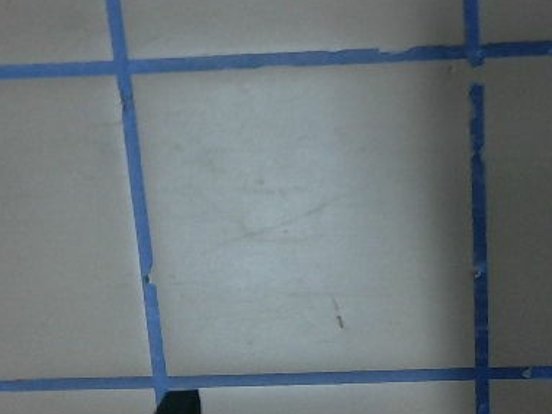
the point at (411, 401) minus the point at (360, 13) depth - 7cm.
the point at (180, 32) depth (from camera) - 46cm.
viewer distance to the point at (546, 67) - 43cm.
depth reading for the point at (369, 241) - 48cm.
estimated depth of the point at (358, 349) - 50cm.
